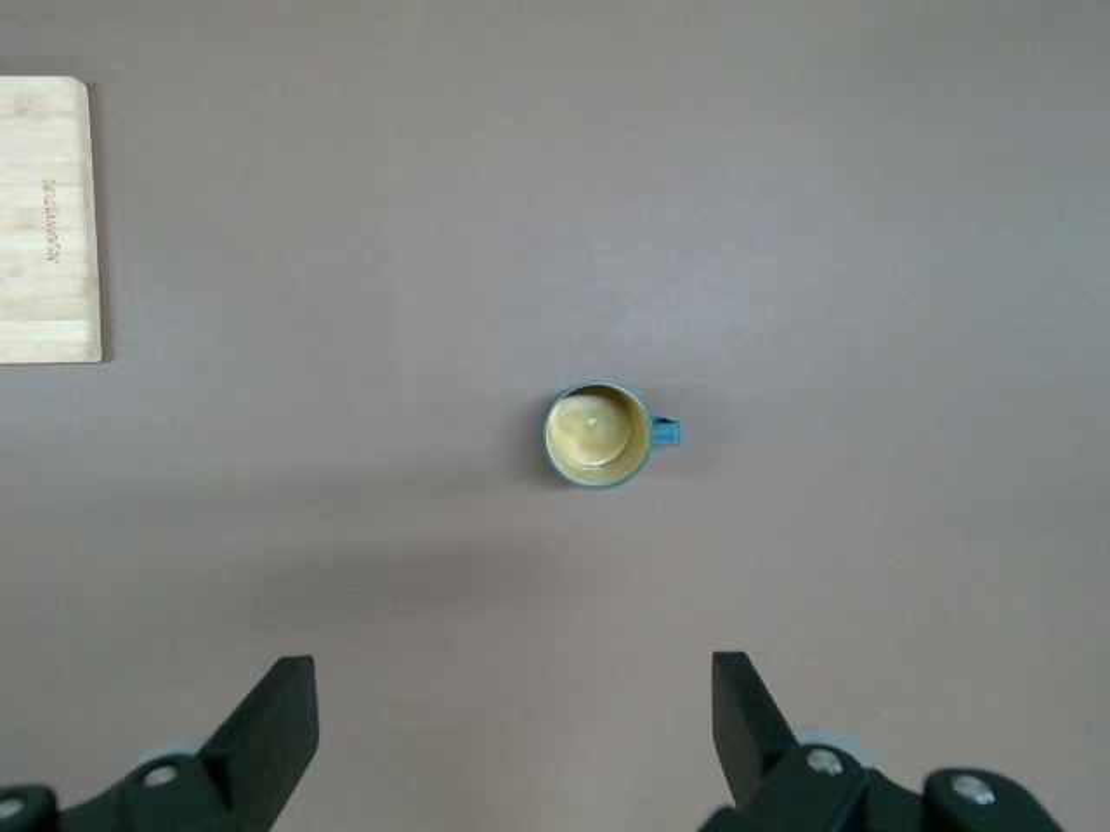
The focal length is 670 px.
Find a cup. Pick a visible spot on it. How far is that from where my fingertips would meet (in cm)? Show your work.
Where the fingertips would meet: pixel (515, 663), depth ≈ 16.4 cm
Cup: pixel (602, 434), depth ≈ 59.7 cm
Forward = object depth - fingertip depth = 59.7 - 16.4 = 43.3 cm
Right of the fingertips ≈ 4.9 cm
Down from the fingertips ≈ -4.6 cm
Straight-line distance = √(forward² + right² + down²) = √(43.3² + 4.9² + (-4.6)²) = 43.8 cm
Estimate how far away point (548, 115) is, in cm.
58.0
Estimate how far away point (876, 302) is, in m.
0.594
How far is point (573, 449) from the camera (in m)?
0.598
